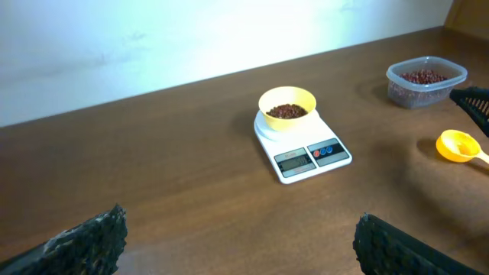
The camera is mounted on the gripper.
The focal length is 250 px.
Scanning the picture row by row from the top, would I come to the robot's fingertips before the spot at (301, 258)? Yes.
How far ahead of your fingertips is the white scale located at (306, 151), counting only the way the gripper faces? 14.5 inches.
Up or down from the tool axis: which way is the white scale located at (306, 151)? Down.
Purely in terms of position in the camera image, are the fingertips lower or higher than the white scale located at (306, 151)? Lower.
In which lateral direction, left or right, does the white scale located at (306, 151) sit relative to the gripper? Right.
